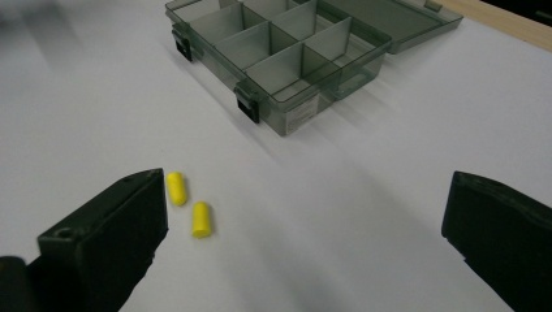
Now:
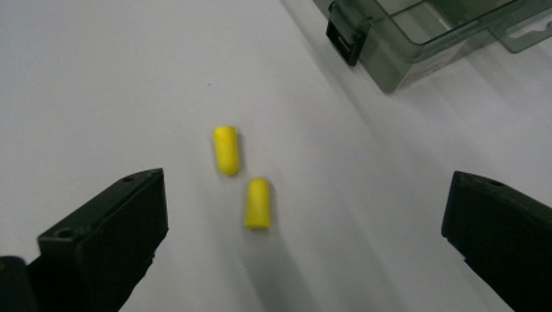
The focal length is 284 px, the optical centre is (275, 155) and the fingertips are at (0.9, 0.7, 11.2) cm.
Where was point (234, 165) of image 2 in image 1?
[183, 197]
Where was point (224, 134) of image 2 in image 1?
[174, 178]
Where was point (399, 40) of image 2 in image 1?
[272, 102]
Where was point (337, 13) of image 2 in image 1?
[238, 93]
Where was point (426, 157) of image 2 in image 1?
[315, 171]
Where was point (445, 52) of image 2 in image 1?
[308, 104]
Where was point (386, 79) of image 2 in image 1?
[279, 127]
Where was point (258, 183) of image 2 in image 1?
[199, 204]
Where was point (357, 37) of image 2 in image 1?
[252, 104]
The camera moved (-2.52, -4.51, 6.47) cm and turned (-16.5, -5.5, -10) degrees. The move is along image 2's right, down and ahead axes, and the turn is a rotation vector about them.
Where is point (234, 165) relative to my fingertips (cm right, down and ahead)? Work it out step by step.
In image 1: (183, 197)
Lens distortion: small
Without the rotation = (183, 197) rotated by (16.5, 5.5, 10) degrees = (213, 101)
Parallax in y = 101 - 165 = -64 px
Pixels from centre = 101 - 155 = -54 px
Depth = (focal length · move down - pixels from centre · move ahead) / parallax = (284 · (-4.51) - (-54) · 6.47) / (-64) = (-1280.84 - (-349.38)) / (-64) = -931.46 / (-64) = 14.6 cm
Right of the camera = (x - centre x) · depth / focal length = (234 - 275) · 14.6 / 284 = -2.1 cm
Down from the camera = (y - centre y) · depth / focal length = (165 - 155) · 14.6 / 284 = 0.5 cm
From the fingertips = (right, down, depth) - fingertips = (-2.1, 0.5, 14.6) - (0.9, 0.7, 11.2) = (-3.0, -0.2, 3.4) cm
Between the fingers? no
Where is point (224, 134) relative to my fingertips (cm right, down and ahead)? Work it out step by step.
In image 1: (174, 178)
Lens distortion: small
Without the rotation = (174, 178) rotated by (16.5, 5.5, 10) degrees = (206, 80)
Parallax in y = 80 - 134 = -54 px
Pixels from centre = 80 - 155 = -75 px
Depth = (focal length · move down - pixels from centre · move ahead) / parallax = (284 · (-4.51) - (-75) · 6.47) / (-54) = (-1280.84 - (-485.25)) / (-54) = -795.59 / (-54) = 14.7 cm
Right of the camera = (x - centre x) · depth / focal length = (224 - 275) · 14.7 / 284 = -2.6 cm
Down from the camera = (y - centre y) · depth / focal length = (134 - 155) · 14.7 / 284 = -1.1 cm
From the fingertips = (right, down, depth) - fingertips = (-2.6, -1.1, 14.7) - (0.9, 0.7, 11.2) = (-3.5, -1.8, 3.5) cm
Between the fingers? no
